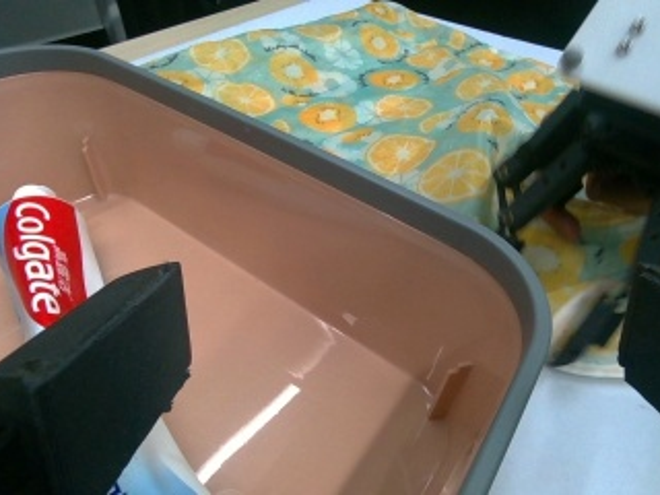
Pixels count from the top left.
[request] Is point (619, 34) nearer to the point the photo was taken from than point (450, 450)? Yes or no?
[reply] Yes.
[request] Quick one: point (31, 285) nearer the lens than point (417, 46)? Yes or no?
[reply] Yes.
[request] Does point (409, 407) lie farther from the camera than point (522, 337)? Yes or no?
[reply] Yes.
[request] How far is it from point (522, 337) over to point (417, 46)? A rough figure will do.
[reply] 40 cm.
[request] Please estimate how far point (619, 34) lies from point (31, 285). A rough figure will do.
[reply] 24 cm.
[request] Along the viewing direction, how far away is point (293, 221)? A rough figure will do.
[reply] 20 cm.
